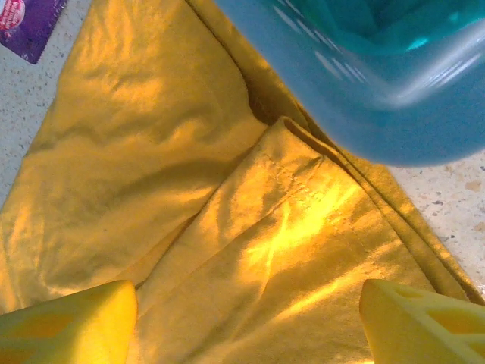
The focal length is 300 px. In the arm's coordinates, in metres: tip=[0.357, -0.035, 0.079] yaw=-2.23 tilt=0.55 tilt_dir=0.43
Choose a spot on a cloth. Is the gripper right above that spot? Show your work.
Cloth: at (248, 229)
Where the gripper would land: (308, 229)
Offset right in the picture: about -0.033 m
Offset up in the picture: about -0.005 m
Picture right, in the arm's axes = (cos(yaw), sin(yaw)) = (cos(-2.23), sin(-2.23)) = (-0.612, -0.790)
Picture up, in the arm's axes = (-sin(yaw), cos(yaw)) = (0.790, -0.612)
Move = offset right * picture right + offset up * picture up = -0.033 * (-0.612, -0.790) + (-0.005) * (0.790, -0.612) = (0.016, 0.029) m
Goal = tip + move = (0.357, -0.035) + (0.016, 0.029) = (0.373, -0.006) m
Distance to move = sqrt(0.016^2 + 0.029^2) = 0.033 m
Lined up (within 0.02 m)? 0.033 >= 0.02, so no
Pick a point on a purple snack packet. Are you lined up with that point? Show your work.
Purple snack packet: at (27, 20)
Where the gripper would land: (308, 229)
Offset right in the picture: about -0.200 m
Offset up in the picture: about 0.123 m
Picture right, in the arm's axes = (cos(yaw), sin(yaw)) = (cos(-2.23), sin(-2.23)) = (-0.612, -0.790)
Picture up, in the arm's axes = (-sin(yaw), cos(yaw)) = (0.790, -0.612)
Move = offset right * picture right + offset up * picture up = -0.200 * (-0.612, -0.790) + 0.123 * (0.790, -0.612) = (0.220, 0.083) m
Goal = tip + move = (0.357, -0.035) + (0.220, 0.083) = (0.577, 0.048) m
Distance to move = sqrt(0.220^2 + 0.083^2) = 0.235 m
Lined up (within 0.02 m)? 0.235 >= 0.02, so no
